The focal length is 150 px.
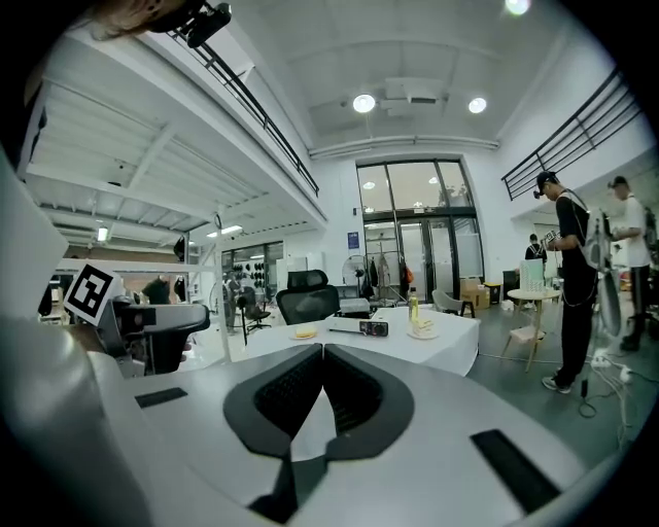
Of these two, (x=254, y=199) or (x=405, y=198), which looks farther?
(x=405, y=198)

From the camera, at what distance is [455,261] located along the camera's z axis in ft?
11.73

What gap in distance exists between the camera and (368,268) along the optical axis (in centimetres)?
393.8

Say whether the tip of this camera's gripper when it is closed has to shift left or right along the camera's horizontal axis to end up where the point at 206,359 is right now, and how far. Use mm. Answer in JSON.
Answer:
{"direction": "left", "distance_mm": 1015}

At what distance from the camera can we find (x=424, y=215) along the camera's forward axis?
12.478 feet

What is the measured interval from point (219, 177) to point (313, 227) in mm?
2800

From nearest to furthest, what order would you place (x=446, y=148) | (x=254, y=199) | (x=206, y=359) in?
(x=206, y=359)
(x=254, y=199)
(x=446, y=148)

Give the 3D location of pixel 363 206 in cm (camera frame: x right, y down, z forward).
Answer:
(113.2, -183.4, 430.6)

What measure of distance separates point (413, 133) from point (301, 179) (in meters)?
3.93

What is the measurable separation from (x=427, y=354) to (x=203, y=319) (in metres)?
0.65

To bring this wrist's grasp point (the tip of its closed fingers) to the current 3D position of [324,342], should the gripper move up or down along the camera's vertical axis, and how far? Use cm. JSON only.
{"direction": "down", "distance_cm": 28.9}

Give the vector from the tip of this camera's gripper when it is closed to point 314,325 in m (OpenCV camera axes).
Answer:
(-0.059, 0.300, 0.830)

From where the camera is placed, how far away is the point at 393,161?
13.394 ft

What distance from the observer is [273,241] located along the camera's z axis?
4778 mm

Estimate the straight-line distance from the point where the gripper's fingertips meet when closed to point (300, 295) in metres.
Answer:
1.08

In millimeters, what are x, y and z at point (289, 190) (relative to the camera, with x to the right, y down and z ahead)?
(-571, -1262, 2332)

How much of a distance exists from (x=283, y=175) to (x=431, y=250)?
4038 mm

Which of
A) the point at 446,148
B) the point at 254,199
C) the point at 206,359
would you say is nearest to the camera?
the point at 206,359

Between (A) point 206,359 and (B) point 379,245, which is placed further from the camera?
(B) point 379,245

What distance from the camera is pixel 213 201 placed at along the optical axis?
2.55 m

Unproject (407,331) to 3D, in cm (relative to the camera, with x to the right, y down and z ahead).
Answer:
(40.5, 31.1, 68.9)

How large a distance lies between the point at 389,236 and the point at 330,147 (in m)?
3.08

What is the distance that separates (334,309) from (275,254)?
419.2 centimetres

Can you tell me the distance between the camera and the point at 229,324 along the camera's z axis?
3.26 metres

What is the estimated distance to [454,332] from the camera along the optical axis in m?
0.58

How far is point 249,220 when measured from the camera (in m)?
3.81

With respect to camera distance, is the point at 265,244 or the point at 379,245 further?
the point at 265,244
